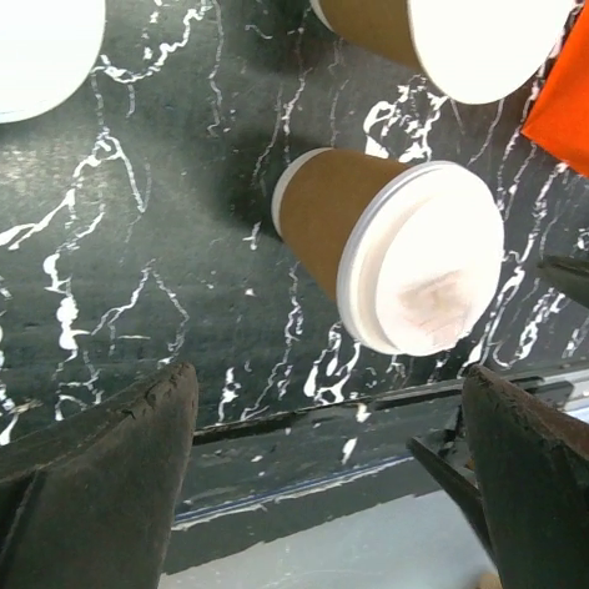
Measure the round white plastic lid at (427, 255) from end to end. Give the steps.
Real size ≈ 8.8 cm
Edges: (372, 348), (475, 176)
Apparent size = √((475 − 372)² + (348 − 176)²) = 200 px
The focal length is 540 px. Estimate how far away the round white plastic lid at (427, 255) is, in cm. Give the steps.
Distance from the camera = focal length × real size / apparent size = 540 × 8.8 / 200 = 23.8 cm
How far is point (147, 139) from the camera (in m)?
0.242
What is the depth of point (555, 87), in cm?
36.3
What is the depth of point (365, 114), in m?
0.300
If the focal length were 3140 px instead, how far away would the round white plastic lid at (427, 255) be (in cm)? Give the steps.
Distance from the camera = focal length × real size / apparent size = 3140 × 8.8 / 200 = 138.2 cm
